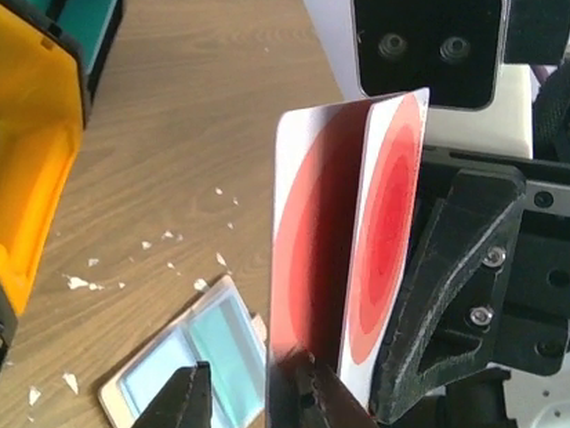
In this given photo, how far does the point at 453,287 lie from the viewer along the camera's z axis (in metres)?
0.142

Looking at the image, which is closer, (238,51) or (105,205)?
(105,205)

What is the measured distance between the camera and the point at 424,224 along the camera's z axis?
0.168 metres

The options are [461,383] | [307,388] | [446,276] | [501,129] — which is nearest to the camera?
[307,388]

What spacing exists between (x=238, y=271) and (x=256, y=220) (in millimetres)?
62

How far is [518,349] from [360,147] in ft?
0.386

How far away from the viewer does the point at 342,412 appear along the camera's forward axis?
2.92 inches

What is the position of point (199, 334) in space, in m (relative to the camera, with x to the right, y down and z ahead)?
(-0.063, 0.088, 0.392)

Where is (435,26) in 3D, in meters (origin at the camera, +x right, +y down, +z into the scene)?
(0.042, -0.053, 0.155)

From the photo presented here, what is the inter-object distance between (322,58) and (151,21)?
12.97 inches

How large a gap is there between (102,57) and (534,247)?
11.04 inches

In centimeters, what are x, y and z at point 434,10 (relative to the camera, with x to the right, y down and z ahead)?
(4.1, -5.7, 15.2)

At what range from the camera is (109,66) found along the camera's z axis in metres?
0.401

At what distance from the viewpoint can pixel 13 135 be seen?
303 millimetres

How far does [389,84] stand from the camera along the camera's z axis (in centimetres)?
17.3

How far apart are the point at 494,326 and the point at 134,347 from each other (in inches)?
9.81

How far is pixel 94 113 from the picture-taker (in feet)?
1.237

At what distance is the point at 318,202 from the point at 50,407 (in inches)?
10.39

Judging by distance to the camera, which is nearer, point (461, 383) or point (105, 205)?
point (105, 205)

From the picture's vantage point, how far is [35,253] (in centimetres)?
26.7

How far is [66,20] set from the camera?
0.345 m

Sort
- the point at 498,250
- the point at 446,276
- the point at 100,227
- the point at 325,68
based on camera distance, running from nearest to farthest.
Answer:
the point at 446,276
the point at 498,250
the point at 100,227
the point at 325,68

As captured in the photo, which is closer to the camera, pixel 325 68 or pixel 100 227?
pixel 100 227
